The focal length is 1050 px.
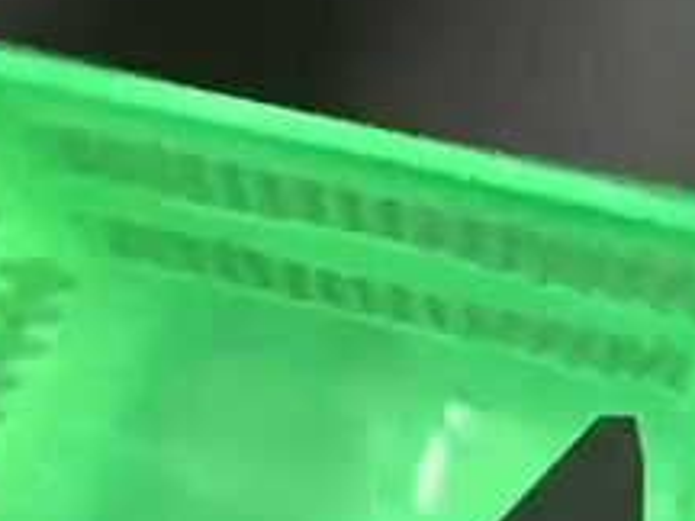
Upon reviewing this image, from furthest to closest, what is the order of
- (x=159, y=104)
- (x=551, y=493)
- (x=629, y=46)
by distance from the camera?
(x=629, y=46) > (x=159, y=104) > (x=551, y=493)

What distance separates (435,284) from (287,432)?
0.043 meters

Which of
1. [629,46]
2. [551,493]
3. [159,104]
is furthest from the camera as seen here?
[629,46]

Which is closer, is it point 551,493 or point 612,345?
point 551,493

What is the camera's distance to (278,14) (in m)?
0.267

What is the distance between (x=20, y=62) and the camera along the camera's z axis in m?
0.191

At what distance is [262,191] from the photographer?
19.5 cm

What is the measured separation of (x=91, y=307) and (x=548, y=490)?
16.4 cm

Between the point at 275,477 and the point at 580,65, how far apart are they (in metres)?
0.119

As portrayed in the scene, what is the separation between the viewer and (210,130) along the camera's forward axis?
0.184m

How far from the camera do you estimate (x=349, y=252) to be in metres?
0.203

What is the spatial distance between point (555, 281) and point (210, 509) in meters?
0.081

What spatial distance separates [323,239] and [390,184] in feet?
0.088

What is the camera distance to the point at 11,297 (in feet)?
0.716

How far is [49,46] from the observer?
0.890 ft

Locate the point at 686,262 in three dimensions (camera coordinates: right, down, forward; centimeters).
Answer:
(5.6, 0.0, 16.7)

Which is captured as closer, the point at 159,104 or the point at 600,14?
the point at 159,104

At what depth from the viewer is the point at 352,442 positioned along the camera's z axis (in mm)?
212

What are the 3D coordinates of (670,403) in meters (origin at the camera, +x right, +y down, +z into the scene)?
(0.064, 0.029, 0.200)

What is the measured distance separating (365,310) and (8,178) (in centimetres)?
7.1

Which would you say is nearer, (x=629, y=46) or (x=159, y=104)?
(x=159, y=104)

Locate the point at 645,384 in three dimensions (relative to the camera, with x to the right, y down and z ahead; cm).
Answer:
(6.0, 2.5, 20.3)

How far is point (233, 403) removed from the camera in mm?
220
